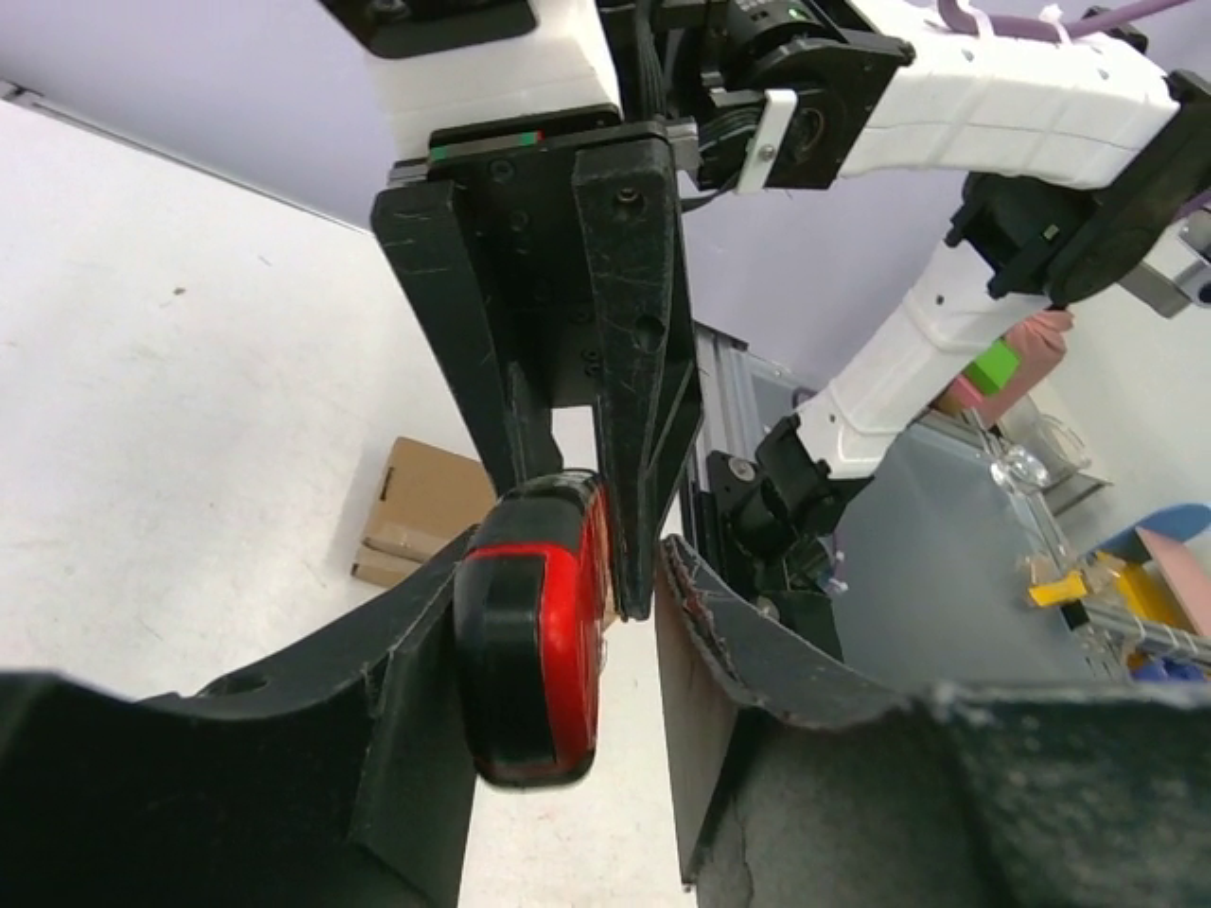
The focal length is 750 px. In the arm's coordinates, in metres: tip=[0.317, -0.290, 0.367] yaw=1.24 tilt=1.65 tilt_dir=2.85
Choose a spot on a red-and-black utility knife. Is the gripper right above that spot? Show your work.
Red-and-black utility knife: at (532, 581)
Where the gripper would land: below the image
Error right in the image: about -0.018 m
Error up in the image: about -0.034 m, after correcting for the viewing angle (in raw pixels, the point is above the landing spot)
Image right, in the arm's axes = (cos(yaw), sin(yaw)) = (cos(1.24), sin(1.24)) = (0.325, 0.946)
Image up, in the arm's axes = (-sin(yaw), cos(yaw)) = (-0.946, 0.325)
Move = error right * image right + error up * image up = -0.018 * (0.325, 0.946) + (-0.034) * (-0.946, 0.325) = (0.026, -0.028) m
Goal = tip + move = (0.317, -0.290) + (0.026, -0.028) = (0.343, -0.318) m
Distance to move = sqrt(0.026^2 + (-0.028)^2) = 0.038 m
Lined up (within 0.02 m)? 0.038 >= 0.02, so no
